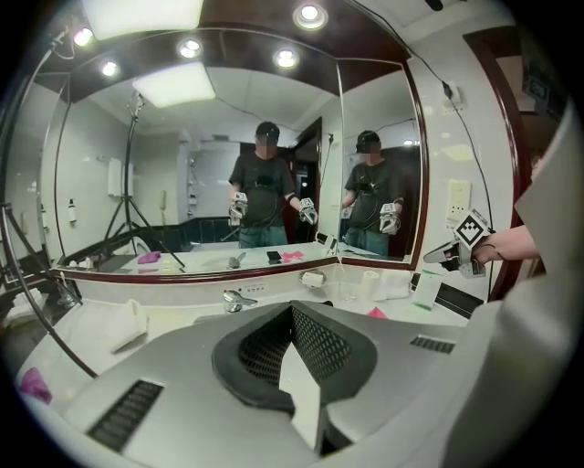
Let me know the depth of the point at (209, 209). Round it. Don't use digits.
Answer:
two hundred fourteen centimetres
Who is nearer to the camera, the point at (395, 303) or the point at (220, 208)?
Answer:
the point at (395, 303)
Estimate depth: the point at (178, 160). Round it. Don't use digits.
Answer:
one hundred thirty-three centimetres
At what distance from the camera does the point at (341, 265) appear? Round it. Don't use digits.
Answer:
fifty-three centimetres
